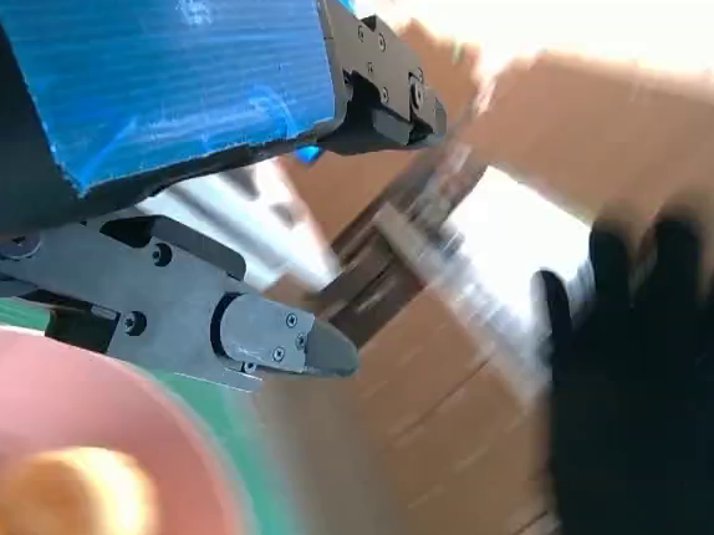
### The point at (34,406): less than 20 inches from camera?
Yes.

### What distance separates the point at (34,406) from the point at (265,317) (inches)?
8.4 inches.

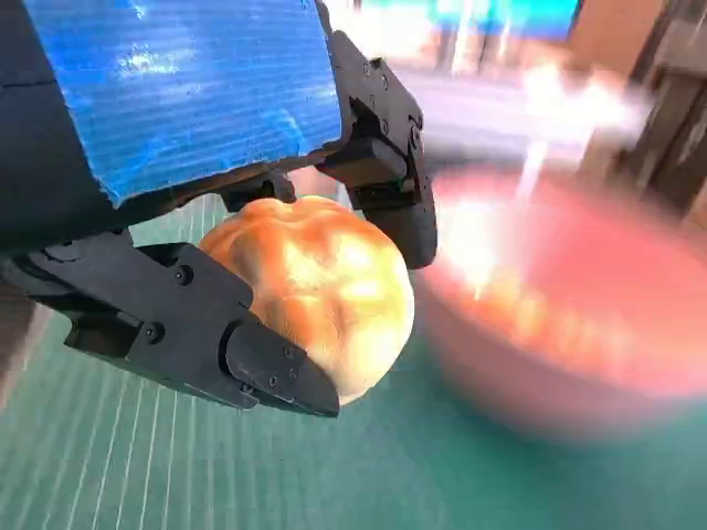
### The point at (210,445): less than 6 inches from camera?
No.

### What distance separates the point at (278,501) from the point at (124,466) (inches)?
2.9 inches.

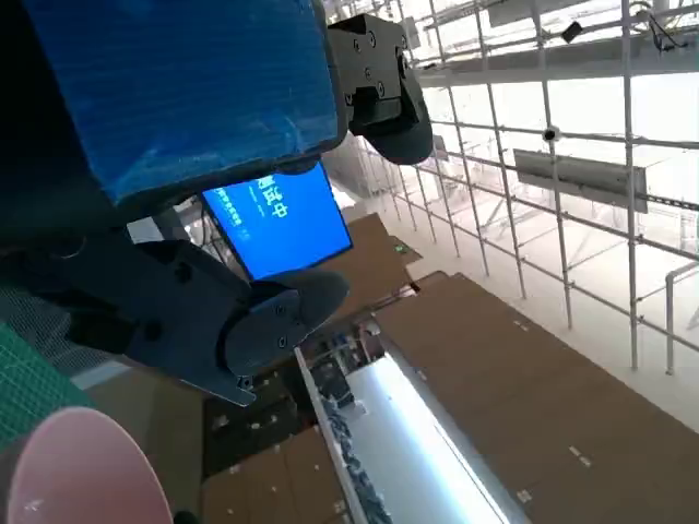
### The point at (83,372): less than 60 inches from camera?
Yes.

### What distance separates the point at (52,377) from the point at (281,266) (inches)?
36.4 inches.

